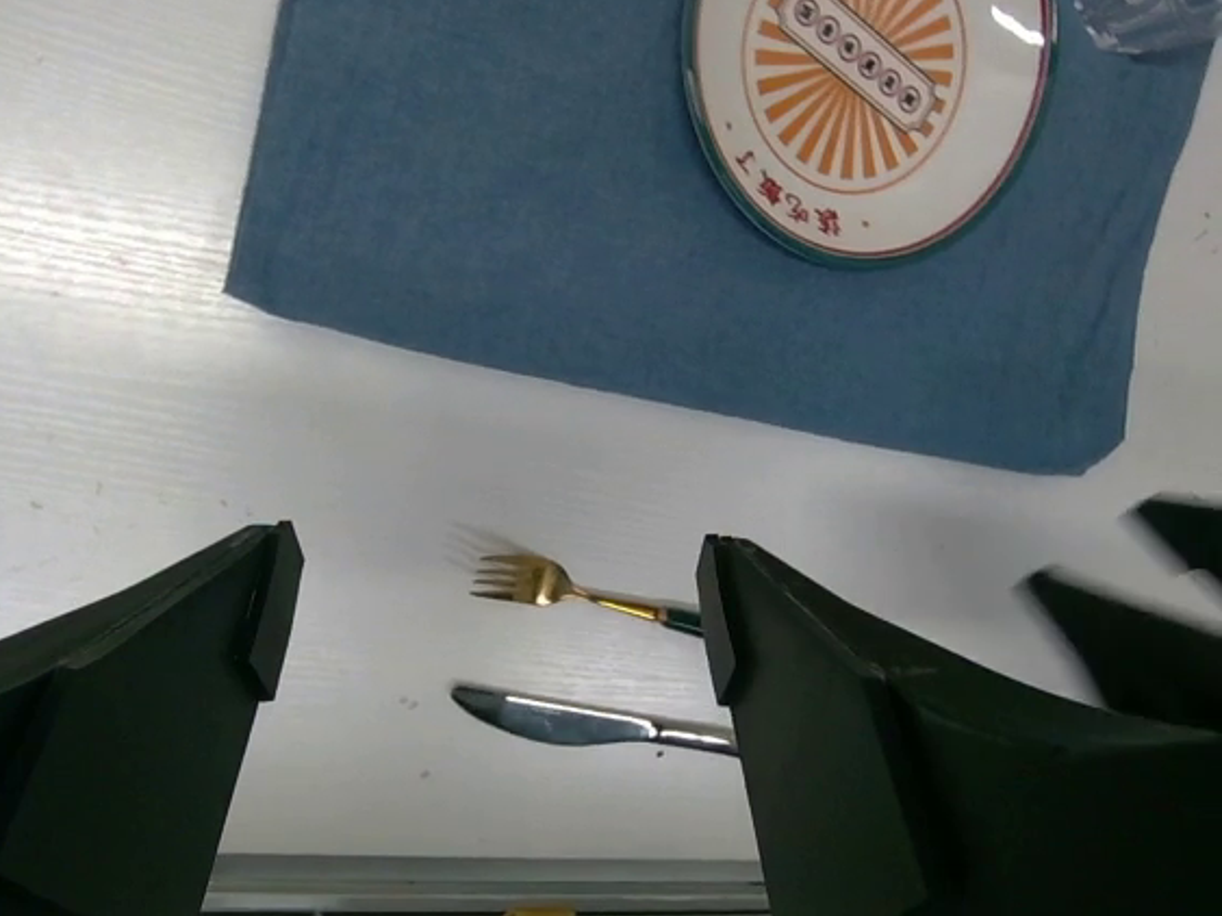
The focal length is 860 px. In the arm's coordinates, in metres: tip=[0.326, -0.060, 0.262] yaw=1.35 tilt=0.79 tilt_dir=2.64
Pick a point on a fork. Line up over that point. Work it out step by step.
Fork: pixel (561, 584)
Where the gripper would land: (369, 419)
Gap right in the picture ~ 0.092 m
Gap up in the picture ~ -0.084 m
Picture right, in the arm's axes = (cos(yaw), sin(yaw)) = (cos(1.35), sin(1.35)) = (0.219, 0.976)
Picture up, in the arm's axes = (-sin(yaw), cos(yaw)) = (-0.976, 0.219)
Move = gap right * picture right + gap up * picture up = 0.092 * (0.219, 0.976) + (-0.084) * (-0.976, 0.219) = (0.102, 0.071) m
Goal = tip + move = (0.326, -0.060) + (0.102, 0.071) = (0.428, 0.011) m
Distance to move = sqrt(0.102**2 + 0.071**2) = 0.124 m
Already lined up (within 0.02 m)? 0.124 >= 0.02, so no
